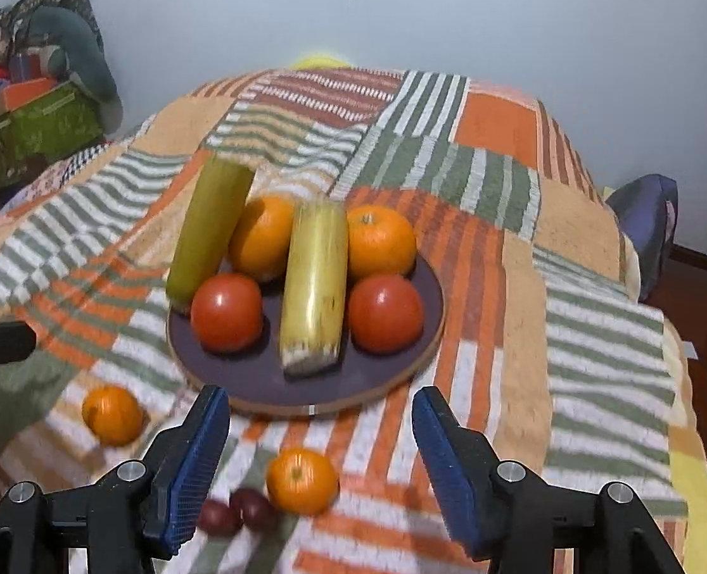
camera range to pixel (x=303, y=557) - 14.8 cm.
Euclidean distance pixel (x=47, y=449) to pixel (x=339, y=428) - 18.5 cm.
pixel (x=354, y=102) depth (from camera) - 51.8 cm.
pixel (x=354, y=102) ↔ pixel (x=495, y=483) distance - 54.0 cm.
